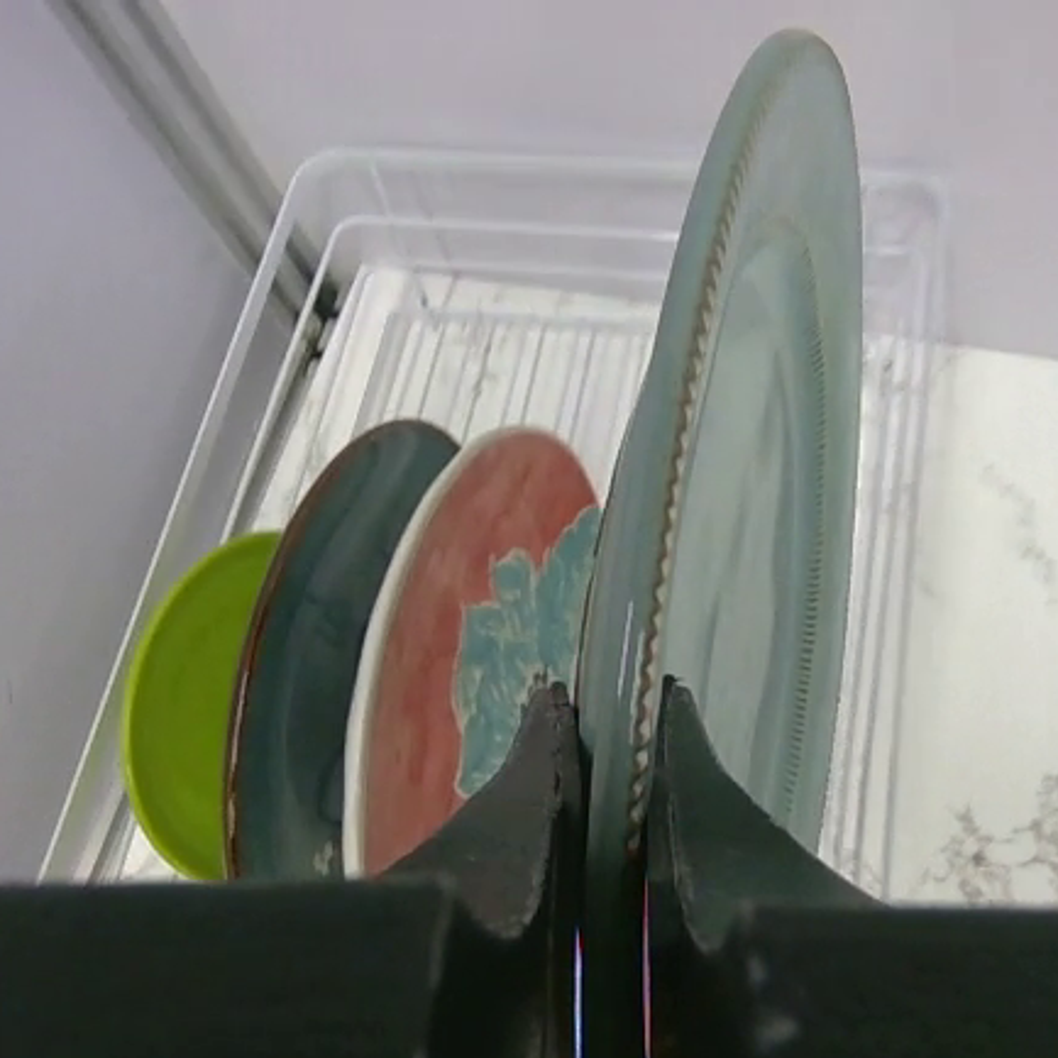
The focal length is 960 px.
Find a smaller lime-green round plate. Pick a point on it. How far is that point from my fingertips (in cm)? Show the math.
Where the fingertips would meet: at (621, 709), depth: about 14.9 cm
Smaller lime-green round plate: at (191, 646), depth: about 37.4 cm
Forward = object depth - fingertip depth = 37.4 - 14.9 = 22.5 cm
Right of the fingertips: about -17.1 cm
Down from the fingertips: about 0.3 cm
Distance = sqrt(forward^2 + right^2 + down^2) = sqrt(22.5^2 + (-17.1)^2 + 0.3^2) = 28.3 cm
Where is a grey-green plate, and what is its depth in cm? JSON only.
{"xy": [724, 548], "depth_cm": 20.0}
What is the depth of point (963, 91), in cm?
37.3
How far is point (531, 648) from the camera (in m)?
0.389
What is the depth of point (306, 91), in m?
0.460
